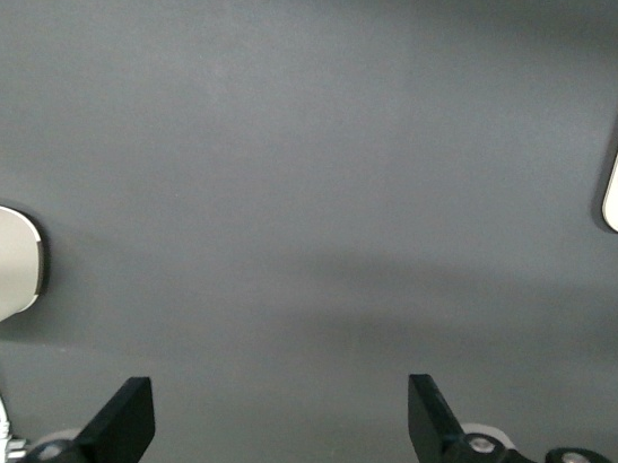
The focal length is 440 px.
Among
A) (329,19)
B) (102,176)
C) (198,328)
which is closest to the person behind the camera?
(329,19)

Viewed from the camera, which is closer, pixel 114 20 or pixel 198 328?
pixel 114 20

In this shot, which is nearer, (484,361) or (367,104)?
(367,104)

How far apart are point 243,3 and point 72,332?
459 millimetres

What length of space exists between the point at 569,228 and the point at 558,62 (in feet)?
0.648

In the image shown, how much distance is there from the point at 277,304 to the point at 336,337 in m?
0.088

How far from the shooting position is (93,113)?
0.513m

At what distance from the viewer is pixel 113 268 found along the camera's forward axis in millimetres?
550

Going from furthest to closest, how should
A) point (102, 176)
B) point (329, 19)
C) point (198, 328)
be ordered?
point (198, 328), point (102, 176), point (329, 19)

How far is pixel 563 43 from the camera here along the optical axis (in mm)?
496

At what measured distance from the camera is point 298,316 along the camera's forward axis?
0.562 meters

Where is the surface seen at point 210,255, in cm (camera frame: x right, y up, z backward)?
(-12.3, -3.0, -54.7)

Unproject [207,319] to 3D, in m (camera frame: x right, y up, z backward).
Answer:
(-0.131, -0.113, -0.563)

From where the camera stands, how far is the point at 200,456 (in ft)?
1.982

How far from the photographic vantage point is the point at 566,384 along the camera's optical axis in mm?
580

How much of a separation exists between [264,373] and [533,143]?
44.2 cm

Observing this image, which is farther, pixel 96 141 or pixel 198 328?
pixel 198 328

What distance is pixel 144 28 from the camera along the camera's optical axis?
0.495 metres

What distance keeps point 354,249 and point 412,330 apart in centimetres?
13.4

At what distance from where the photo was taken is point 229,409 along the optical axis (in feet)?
1.932

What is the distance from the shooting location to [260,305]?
22.02 inches

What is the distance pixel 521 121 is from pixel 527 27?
0.337ft

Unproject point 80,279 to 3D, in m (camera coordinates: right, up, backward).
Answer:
(-0.290, -0.061, -0.553)
